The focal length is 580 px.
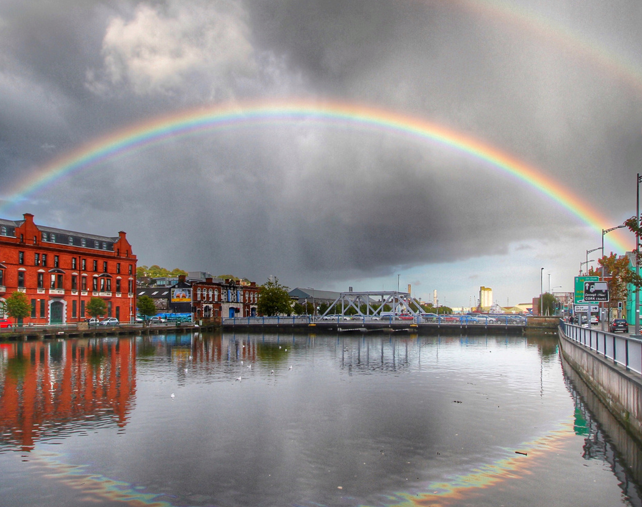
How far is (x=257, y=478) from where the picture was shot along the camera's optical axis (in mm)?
15115

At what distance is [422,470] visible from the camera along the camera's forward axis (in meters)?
16.0

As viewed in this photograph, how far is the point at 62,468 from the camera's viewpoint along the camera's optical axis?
15574mm

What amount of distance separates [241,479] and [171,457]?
303 centimetres

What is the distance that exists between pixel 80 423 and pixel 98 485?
25.9ft

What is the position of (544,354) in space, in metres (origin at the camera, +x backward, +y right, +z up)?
(-64.44, 24.09, -10.86)

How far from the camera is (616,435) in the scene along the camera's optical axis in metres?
20.4

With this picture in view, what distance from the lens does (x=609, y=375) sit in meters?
24.3

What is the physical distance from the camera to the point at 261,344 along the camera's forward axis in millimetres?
77931

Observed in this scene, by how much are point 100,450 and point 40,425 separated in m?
4.83

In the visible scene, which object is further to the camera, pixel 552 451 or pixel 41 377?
pixel 41 377

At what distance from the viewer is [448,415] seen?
78.6 feet

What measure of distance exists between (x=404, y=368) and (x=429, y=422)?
23.4 m

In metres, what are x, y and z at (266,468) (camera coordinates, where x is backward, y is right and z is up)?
(-15.92, -1.47, -5.81)

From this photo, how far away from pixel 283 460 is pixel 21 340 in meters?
66.2

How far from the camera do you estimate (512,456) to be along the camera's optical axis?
17.6 meters

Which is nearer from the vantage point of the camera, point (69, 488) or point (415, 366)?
point (69, 488)

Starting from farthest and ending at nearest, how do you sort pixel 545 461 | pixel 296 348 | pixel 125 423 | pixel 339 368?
pixel 296 348
pixel 339 368
pixel 125 423
pixel 545 461

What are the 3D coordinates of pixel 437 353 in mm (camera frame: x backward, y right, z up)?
(-63536, 12482, -10732)

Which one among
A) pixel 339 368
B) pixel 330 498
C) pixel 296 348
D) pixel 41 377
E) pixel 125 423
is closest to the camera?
pixel 330 498

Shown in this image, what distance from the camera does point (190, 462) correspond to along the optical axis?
53.7 ft

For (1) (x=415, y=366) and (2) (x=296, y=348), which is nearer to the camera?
(1) (x=415, y=366)

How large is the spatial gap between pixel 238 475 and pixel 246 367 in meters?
28.7
